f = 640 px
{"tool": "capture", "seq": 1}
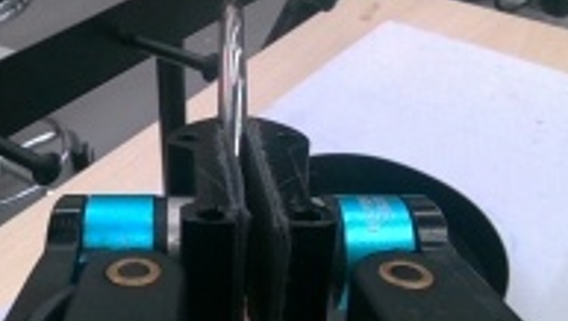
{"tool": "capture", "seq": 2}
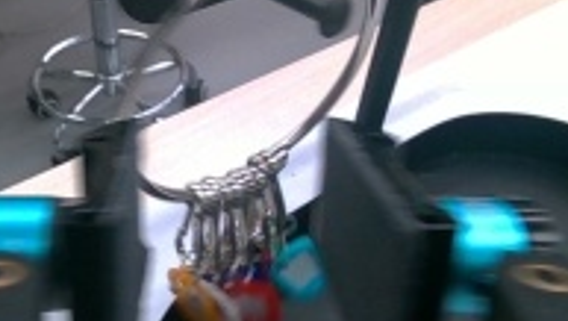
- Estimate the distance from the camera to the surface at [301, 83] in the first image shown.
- 53.4 centimetres
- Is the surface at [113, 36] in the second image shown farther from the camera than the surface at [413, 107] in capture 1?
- yes
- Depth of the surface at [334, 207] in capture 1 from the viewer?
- 9.3 centimetres
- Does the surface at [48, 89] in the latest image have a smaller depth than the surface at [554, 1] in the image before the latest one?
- yes
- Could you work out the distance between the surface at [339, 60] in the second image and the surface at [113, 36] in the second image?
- 84.5 centimetres
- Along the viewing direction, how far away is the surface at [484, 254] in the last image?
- 8.4 centimetres
